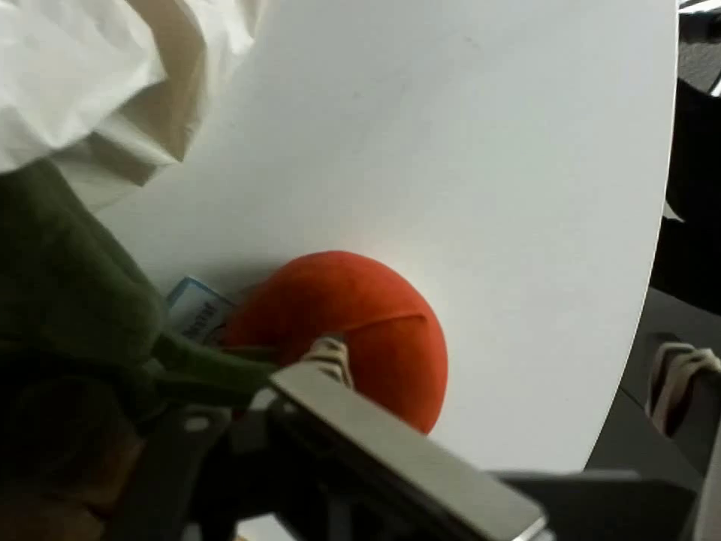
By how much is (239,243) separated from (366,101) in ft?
0.23

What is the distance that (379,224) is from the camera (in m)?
0.22

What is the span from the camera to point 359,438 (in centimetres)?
9.3

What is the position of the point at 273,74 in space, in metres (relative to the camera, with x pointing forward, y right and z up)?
(0.189, -0.029, 0.067)

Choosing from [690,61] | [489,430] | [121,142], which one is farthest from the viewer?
[690,61]

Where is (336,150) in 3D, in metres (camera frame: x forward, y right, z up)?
(0.204, -0.009, 0.044)

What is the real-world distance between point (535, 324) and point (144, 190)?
0.18 m

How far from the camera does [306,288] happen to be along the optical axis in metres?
0.19

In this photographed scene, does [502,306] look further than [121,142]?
Yes

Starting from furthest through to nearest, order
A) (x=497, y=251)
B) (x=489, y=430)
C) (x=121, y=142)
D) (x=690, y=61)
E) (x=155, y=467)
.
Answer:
(x=690, y=61)
(x=489, y=430)
(x=497, y=251)
(x=121, y=142)
(x=155, y=467)

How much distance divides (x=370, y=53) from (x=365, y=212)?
5.8cm

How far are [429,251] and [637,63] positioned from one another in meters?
0.11

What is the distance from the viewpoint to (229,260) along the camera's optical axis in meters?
0.21

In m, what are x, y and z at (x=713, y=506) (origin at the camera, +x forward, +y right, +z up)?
(0.074, 0.049, -0.033)

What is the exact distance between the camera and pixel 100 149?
0.577 ft

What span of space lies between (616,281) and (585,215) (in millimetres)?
43

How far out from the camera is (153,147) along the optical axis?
17.7cm

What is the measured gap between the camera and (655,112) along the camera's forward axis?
226 mm

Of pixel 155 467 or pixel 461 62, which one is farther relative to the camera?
pixel 461 62

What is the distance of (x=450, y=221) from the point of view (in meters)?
0.23

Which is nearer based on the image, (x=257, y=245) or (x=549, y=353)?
(x=257, y=245)

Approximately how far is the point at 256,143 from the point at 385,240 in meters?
0.06

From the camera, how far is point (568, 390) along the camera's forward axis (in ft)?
0.93
